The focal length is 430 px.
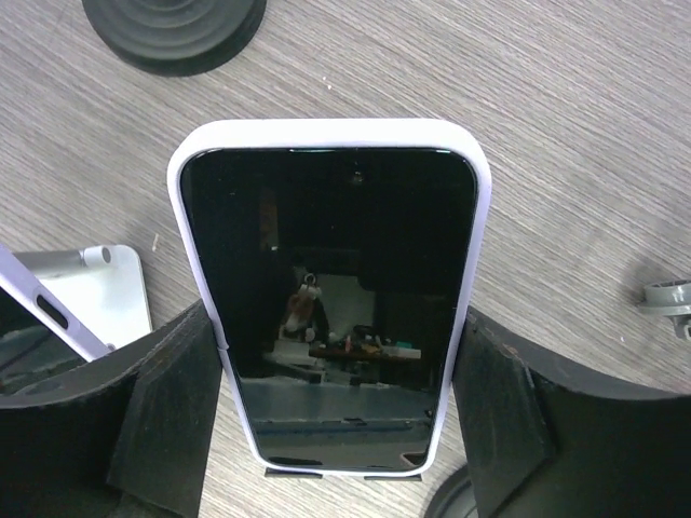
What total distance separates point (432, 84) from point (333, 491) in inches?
10.13

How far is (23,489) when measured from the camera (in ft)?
0.197

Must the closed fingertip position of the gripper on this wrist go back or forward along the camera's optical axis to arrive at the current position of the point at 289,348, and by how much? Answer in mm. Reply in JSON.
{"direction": "back", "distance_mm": 20}

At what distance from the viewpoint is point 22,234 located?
0.840 feet

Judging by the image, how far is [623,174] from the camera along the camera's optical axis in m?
0.265

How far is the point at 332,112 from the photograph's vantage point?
0.265 meters

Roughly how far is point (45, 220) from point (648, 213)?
375mm

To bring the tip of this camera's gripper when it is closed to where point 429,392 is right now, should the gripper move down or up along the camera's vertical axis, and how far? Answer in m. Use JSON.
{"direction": "down", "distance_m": 0.025}

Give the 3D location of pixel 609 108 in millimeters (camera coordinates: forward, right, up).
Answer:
(268, 168, 98)

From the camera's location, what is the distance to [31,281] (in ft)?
0.482

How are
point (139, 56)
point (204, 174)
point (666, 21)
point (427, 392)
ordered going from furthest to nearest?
point (666, 21)
point (139, 56)
point (427, 392)
point (204, 174)

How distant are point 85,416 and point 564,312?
260 mm

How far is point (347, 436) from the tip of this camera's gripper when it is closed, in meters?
0.047

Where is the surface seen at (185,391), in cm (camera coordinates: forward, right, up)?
(11.3, -4.3, -3.5)

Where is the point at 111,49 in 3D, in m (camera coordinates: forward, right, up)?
(0.263, -0.147, 0.133)

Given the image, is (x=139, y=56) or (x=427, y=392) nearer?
(x=427, y=392)

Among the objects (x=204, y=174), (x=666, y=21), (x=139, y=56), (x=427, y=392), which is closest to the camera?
(x=204, y=174)

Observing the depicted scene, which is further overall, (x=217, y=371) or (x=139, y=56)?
(x=139, y=56)

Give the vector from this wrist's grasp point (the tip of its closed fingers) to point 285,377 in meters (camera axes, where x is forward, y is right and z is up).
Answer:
(-0.012, -0.016, -0.019)

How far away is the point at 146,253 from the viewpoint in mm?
257

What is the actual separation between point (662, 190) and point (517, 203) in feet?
0.308

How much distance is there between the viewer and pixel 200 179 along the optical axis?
0.095 meters

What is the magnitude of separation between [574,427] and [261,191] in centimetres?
7.8

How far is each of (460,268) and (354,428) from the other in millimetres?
78

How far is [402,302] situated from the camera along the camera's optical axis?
117 mm

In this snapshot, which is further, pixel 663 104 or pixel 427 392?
pixel 663 104

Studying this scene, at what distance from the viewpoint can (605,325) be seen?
0.852 ft
